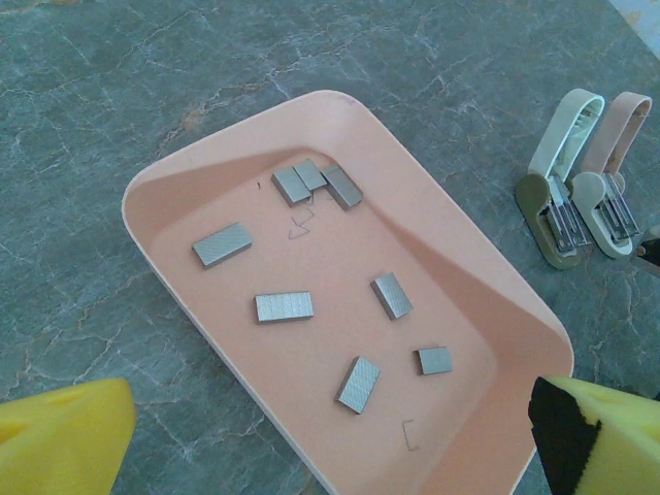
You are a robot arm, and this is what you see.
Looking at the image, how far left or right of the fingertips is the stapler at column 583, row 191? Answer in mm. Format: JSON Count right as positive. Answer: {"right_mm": 186}
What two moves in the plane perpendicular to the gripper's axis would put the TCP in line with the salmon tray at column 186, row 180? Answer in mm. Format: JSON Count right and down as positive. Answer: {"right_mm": -63, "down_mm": -22}
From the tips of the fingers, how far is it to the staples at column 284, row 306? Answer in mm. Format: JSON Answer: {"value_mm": 97}
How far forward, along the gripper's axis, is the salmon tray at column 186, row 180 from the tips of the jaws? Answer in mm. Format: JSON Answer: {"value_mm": 100}
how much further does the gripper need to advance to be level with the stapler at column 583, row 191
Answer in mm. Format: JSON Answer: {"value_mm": 220}
